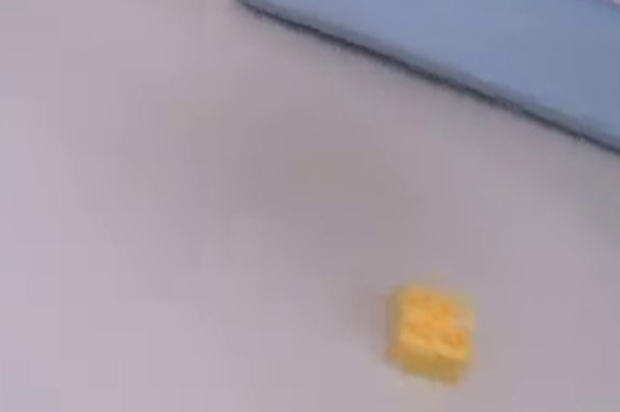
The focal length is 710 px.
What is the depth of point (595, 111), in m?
0.543
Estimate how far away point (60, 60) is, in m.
0.423
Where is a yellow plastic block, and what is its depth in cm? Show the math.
Pixel: (431, 331)
Edges: (428, 375), (435, 290)
Apparent size = √((435 − 428)² + (375 − 290)²) = 85 px
True size ≈ 3.9 cm
Distance from the camera = focal length × true size / apparent size = 710 × 3.9 / 85 = 32.6 cm
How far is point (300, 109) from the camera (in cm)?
44.9
